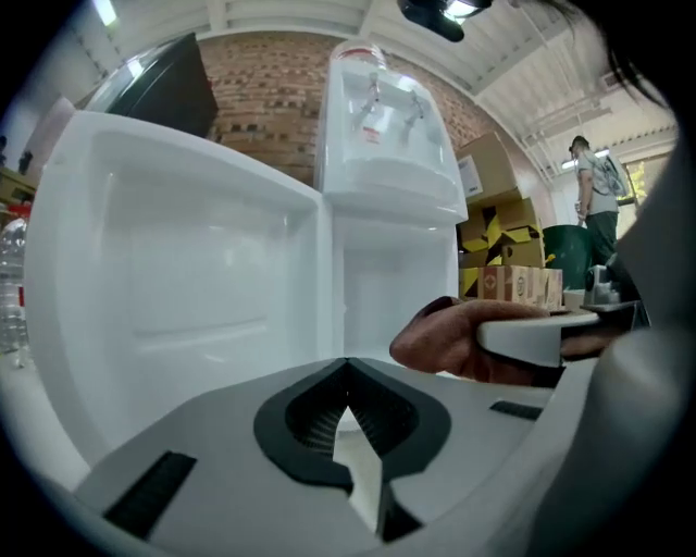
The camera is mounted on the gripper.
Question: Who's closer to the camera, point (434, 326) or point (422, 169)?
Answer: point (434, 326)

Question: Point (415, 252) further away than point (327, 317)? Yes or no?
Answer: yes

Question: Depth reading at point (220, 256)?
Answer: 14.4 centimeters

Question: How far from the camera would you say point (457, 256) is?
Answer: 33.4 centimeters

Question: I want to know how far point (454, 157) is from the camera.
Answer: 30.9 centimeters

